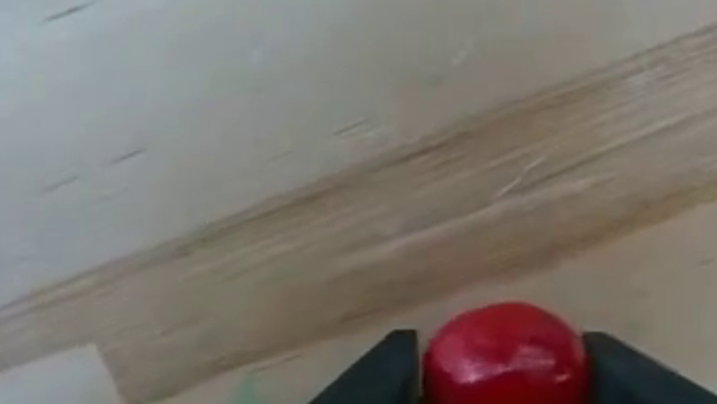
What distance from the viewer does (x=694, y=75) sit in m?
0.097

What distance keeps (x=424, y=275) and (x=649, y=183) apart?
0.038m

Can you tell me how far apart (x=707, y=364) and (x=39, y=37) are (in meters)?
0.115

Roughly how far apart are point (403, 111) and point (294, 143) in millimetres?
17

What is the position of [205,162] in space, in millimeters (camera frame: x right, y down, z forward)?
(-23, -6, 110)

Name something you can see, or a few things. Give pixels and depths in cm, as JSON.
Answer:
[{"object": "small red fruit", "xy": [505, 381], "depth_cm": 9.1}]

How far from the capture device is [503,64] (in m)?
0.101

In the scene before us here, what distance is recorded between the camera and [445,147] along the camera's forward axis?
0.105 m

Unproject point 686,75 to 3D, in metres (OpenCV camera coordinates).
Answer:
(0.048, -0.019, 0.098)

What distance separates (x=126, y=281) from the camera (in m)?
0.115

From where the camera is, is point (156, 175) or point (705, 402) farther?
point (156, 175)

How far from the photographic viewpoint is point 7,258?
0.118 meters

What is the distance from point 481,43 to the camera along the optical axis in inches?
3.98

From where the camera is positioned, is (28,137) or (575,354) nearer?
(575,354)

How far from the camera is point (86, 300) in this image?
0.117 meters

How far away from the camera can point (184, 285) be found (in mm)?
114

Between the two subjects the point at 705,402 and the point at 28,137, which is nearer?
the point at 705,402
